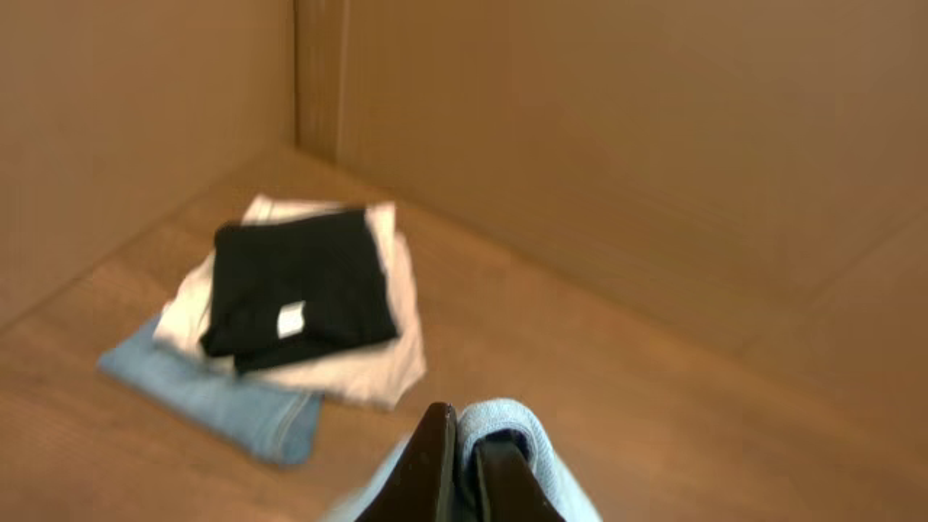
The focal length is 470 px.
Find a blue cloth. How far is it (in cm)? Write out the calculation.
Pixel: (258, 413)
Edge pixels: (119, 345), (313, 437)
Span in pixels = sqrt((313 - 119)**2 + (437 - 345)**2) = 215 px
Actual span ~ 25.6 cm
Depth = focal length * actual span / span in pixels = 470 * 25.6 / 215 = 56.0 cm
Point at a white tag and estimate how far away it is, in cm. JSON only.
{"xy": [292, 311], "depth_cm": 52.7}
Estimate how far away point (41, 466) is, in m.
0.470
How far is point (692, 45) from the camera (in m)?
0.558
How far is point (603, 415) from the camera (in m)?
0.680
